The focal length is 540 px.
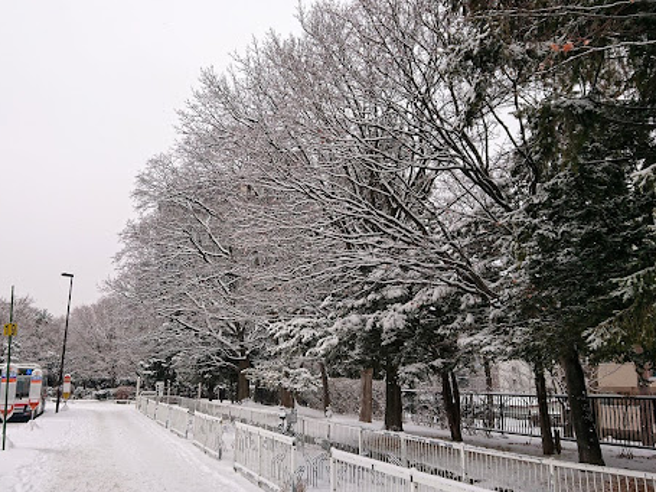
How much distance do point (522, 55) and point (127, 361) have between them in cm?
4496

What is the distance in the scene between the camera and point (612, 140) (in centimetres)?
880

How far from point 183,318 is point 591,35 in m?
22.8

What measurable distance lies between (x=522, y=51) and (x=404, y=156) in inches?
239

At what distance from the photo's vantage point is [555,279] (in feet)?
29.1

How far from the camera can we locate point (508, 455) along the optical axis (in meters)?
8.35

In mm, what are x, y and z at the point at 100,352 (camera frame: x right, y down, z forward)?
(-23882, 11198, 54653)

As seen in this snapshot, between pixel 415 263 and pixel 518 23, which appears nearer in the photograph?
pixel 518 23

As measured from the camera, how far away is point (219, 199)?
750 inches

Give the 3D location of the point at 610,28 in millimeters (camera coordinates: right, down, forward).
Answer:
(3790, -2940, 7684)

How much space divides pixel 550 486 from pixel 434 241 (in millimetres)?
5235

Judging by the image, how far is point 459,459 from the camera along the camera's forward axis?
9253mm

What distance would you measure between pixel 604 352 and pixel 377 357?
307 inches

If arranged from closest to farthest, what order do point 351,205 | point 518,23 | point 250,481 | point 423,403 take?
point 518,23
point 250,481
point 351,205
point 423,403

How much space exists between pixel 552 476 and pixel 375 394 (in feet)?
83.0

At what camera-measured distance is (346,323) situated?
1368 centimetres

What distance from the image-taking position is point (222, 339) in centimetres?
2397

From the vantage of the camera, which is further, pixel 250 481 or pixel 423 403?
pixel 423 403

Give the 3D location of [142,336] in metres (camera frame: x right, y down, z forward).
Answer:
(-9.80, 4.79, 27.65)

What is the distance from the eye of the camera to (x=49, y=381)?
57172 millimetres

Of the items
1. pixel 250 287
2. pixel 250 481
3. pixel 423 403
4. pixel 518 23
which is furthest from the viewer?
pixel 423 403

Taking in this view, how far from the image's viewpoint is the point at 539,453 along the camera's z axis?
14483 mm

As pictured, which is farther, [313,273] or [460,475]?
[313,273]
